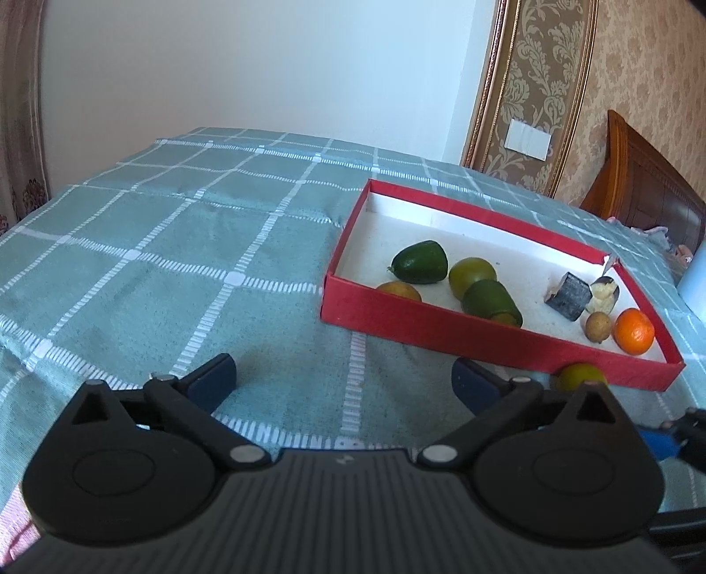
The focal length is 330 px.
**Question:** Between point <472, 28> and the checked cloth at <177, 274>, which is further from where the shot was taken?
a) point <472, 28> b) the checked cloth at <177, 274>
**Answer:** a) point <472, 28>

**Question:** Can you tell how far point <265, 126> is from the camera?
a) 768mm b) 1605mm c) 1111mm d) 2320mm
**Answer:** a) 768mm

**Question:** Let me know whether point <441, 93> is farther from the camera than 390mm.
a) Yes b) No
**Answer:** a) Yes

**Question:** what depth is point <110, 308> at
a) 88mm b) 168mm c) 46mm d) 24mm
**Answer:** b) 168mm

